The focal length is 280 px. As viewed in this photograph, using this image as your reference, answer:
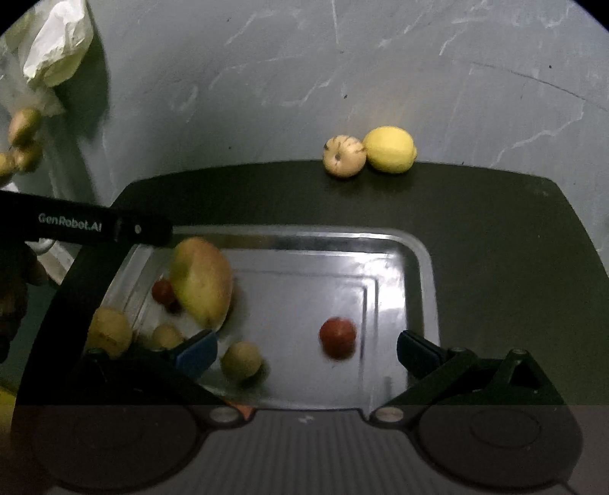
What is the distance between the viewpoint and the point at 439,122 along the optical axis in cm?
26.9

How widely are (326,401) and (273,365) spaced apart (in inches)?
1.86

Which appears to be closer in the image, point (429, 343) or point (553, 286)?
point (429, 343)

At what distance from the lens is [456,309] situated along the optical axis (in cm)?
20.4

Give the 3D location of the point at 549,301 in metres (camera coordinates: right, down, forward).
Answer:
(0.215, 0.029, 0.192)

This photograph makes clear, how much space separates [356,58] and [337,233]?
0.186m

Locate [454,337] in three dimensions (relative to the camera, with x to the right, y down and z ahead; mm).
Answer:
(107, 51, 191)

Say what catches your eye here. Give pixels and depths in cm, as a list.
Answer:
- tray [422, 267]: 21.6 cm
- mango [203, 281]: 20.0 cm
- black worktop [495, 236]: 24.0 cm
- plain yellow lemon [389, 149]: 26.8 cm

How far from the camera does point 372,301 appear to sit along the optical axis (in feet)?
0.721

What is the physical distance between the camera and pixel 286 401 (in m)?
0.181

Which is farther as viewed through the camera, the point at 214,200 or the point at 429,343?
the point at 214,200

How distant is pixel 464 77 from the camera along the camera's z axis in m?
0.218

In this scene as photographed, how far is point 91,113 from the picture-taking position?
289 mm

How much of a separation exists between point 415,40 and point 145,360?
324 millimetres

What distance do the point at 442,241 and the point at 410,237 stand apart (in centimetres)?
4.0

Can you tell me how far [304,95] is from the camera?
10.77 inches

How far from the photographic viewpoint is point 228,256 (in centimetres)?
26.2

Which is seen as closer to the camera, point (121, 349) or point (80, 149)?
point (121, 349)
